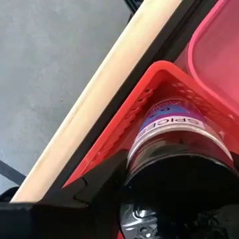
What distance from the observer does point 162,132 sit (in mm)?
85

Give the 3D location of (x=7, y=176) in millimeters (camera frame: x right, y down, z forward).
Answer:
(-590, 304, 1256)

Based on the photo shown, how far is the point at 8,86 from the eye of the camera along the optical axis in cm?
112.4

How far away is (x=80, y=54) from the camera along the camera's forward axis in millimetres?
1002

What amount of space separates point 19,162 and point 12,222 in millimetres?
1289

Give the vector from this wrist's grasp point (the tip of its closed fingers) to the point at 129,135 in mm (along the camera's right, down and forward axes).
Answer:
(-20, -7, 69)

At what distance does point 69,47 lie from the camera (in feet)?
3.31

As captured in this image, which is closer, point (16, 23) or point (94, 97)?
point (94, 97)

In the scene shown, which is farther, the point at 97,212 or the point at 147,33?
the point at 147,33

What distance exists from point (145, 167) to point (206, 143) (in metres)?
0.03

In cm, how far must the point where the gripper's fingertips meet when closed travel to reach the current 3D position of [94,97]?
9.1

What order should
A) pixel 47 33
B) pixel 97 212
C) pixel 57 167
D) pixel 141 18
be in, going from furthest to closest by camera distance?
1. pixel 47 33
2. pixel 57 167
3. pixel 141 18
4. pixel 97 212

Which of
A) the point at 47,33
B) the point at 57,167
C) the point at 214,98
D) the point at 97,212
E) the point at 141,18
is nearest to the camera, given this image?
the point at 97,212

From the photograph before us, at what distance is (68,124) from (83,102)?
24 mm

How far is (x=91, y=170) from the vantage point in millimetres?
84

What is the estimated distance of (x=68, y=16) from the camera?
981 mm

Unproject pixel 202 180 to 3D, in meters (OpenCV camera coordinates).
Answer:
(0.027, 0.020, 0.065)

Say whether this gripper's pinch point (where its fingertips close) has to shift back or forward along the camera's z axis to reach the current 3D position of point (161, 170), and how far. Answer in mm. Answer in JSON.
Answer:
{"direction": "back", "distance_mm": 39}

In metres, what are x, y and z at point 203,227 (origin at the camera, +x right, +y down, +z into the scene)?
(0.028, 0.036, 0.067)

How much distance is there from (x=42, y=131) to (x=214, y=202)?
1.15 meters

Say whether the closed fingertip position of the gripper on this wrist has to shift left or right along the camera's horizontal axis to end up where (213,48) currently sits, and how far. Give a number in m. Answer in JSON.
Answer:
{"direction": "right", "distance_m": 0.040}

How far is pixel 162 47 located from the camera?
139mm

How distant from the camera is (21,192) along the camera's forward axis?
21.5cm

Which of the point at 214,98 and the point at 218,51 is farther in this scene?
the point at 218,51

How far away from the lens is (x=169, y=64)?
0.11 metres

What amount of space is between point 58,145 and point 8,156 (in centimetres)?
115.9

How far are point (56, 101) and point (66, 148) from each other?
3.042 feet
